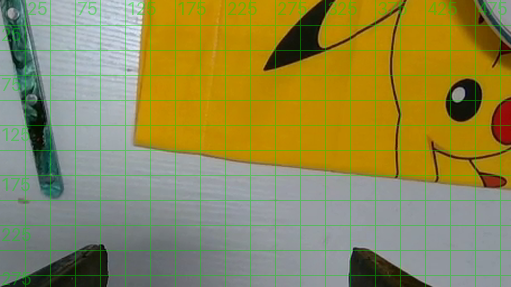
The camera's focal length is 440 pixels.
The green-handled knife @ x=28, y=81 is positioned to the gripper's left.
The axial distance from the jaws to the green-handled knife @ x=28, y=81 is 13.0 centimetres.
